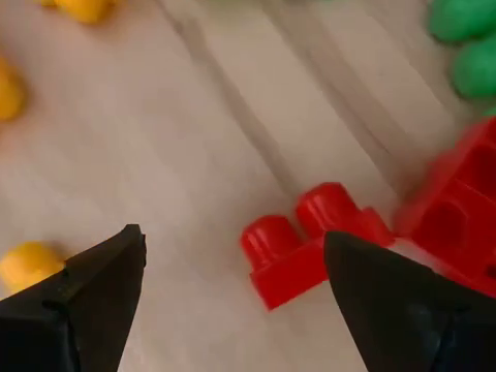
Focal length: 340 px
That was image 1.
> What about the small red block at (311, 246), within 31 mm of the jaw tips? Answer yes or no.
No.
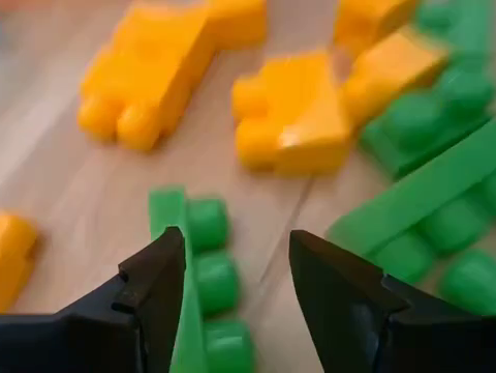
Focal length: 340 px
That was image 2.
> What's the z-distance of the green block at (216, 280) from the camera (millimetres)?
153 mm.
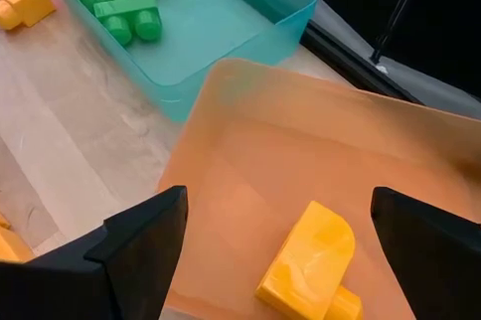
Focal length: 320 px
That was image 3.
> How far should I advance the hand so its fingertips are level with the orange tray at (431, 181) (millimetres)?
162 mm.
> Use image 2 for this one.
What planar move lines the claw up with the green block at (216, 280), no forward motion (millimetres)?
Left by 4 mm, down by 36 mm.
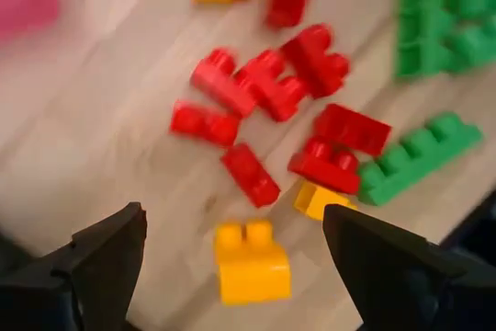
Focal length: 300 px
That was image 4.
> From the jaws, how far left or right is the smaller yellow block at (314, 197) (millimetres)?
Right by 95 mm.
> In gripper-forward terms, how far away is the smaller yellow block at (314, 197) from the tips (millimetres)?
167 mm.
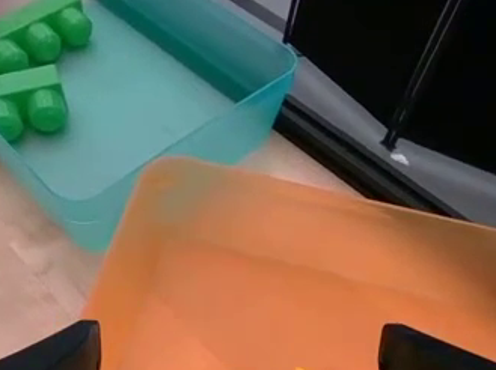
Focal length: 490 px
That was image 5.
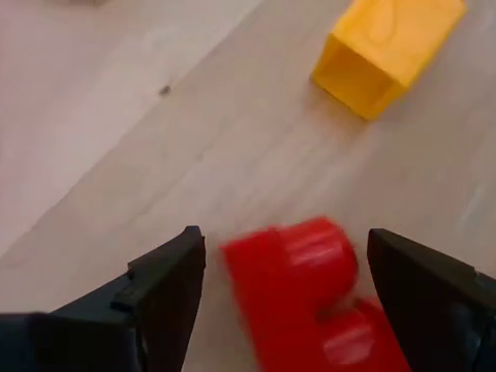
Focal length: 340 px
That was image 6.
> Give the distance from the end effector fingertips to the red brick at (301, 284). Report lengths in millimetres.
13 mm.
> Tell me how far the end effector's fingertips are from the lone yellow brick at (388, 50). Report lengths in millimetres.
70 mm.
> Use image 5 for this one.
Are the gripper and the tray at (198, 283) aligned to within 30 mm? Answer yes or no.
No.
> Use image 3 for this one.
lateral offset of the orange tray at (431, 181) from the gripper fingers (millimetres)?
Right by 150 mm.
